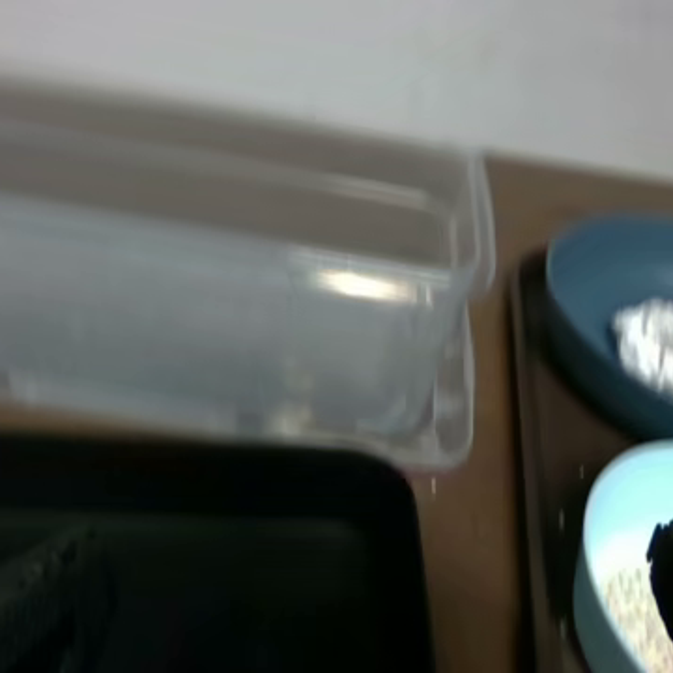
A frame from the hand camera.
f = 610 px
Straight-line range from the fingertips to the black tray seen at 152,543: 0.171 m.
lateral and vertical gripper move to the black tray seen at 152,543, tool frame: 0.088 m to the left / 0.102 m down.
